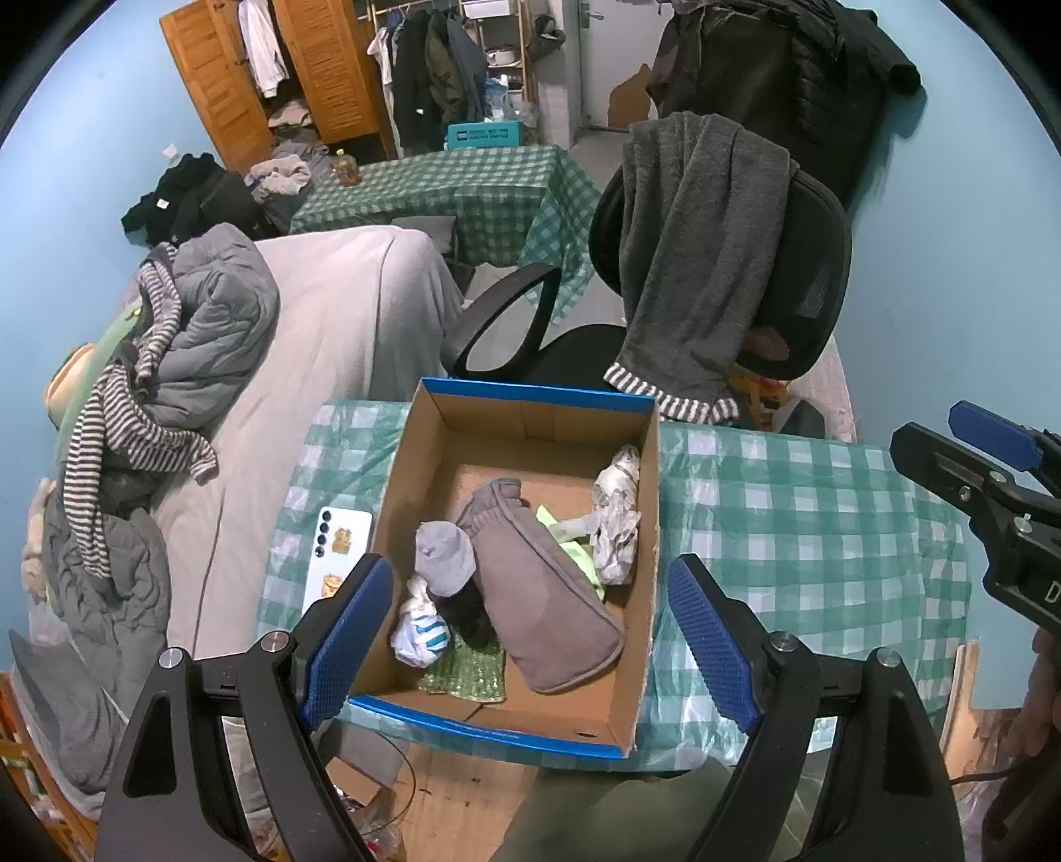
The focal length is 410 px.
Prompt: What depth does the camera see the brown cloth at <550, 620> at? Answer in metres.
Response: 0.343 metres

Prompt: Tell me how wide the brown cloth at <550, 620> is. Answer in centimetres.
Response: 9.3 centimetres

